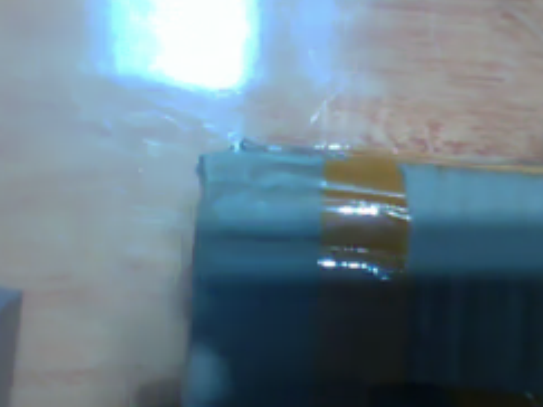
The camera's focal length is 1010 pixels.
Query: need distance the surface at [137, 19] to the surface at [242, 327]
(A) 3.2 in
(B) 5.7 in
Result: (B)
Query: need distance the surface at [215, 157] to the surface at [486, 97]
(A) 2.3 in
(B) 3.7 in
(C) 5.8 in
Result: (C)
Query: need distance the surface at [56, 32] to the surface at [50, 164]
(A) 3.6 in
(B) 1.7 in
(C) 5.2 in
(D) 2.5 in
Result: (B)
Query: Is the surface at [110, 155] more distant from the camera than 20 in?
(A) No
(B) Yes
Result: (A)
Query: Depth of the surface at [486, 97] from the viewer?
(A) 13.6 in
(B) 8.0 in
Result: (A)
